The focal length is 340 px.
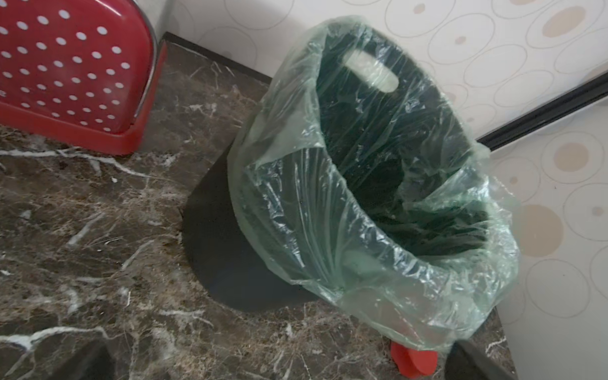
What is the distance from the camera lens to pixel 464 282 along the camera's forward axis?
0.227 m

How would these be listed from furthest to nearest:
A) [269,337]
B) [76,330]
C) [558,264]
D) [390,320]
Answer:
[558,264], [269,337], [76,330], [390,320]

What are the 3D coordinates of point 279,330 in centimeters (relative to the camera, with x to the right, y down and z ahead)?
(-3.3, 15.7, 41.3)

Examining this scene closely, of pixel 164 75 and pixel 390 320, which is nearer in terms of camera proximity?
pixel 390 320

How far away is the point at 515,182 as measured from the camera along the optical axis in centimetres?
81.5

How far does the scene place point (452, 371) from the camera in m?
0.098

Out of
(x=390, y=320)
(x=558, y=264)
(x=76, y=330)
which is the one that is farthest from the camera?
(x=558, y=264)

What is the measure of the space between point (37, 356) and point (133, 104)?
8.47 inches

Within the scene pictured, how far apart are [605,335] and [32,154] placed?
922 mm

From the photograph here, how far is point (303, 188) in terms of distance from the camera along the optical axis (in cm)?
19.7

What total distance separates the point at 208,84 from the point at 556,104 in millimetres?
730

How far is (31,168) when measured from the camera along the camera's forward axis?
0.305 metres

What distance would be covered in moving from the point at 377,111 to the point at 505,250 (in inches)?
6.41

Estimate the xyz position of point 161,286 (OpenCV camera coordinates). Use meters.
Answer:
(-0.151, 0.094, 0.344)

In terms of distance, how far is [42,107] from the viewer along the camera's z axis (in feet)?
0.933

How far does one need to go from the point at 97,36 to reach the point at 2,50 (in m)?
0.077

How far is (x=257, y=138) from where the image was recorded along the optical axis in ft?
0.671

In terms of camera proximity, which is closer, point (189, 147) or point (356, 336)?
point (189, 147)

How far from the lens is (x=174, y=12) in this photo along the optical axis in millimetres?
474

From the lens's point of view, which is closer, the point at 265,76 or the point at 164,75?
the point at 164,75

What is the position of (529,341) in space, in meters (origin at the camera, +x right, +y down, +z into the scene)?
(0.458, 0.289, 0.747)

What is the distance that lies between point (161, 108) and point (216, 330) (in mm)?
263

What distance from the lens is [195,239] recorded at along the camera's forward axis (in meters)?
0.350
